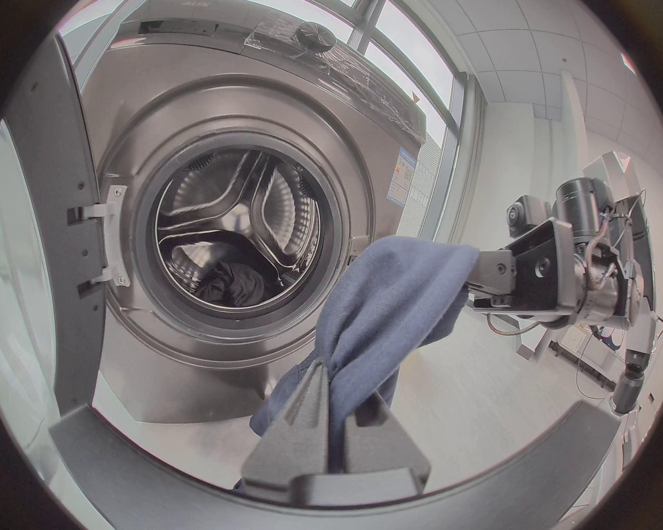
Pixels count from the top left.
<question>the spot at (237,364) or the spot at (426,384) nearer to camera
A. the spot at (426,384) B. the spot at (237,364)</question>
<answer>B</answer>
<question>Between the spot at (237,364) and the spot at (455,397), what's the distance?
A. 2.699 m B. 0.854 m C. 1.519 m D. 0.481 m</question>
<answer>B</answer>
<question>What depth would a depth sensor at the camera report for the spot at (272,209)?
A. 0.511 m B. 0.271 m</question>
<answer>A</answer>
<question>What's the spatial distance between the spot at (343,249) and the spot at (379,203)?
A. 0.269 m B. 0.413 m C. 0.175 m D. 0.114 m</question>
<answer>D</answer>
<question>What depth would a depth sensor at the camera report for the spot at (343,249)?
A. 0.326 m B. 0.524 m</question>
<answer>A</answer>
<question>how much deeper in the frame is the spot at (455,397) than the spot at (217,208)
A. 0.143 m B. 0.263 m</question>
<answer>A</answer>
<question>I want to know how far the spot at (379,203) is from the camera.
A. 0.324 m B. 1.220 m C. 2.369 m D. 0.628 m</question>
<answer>A</answer>
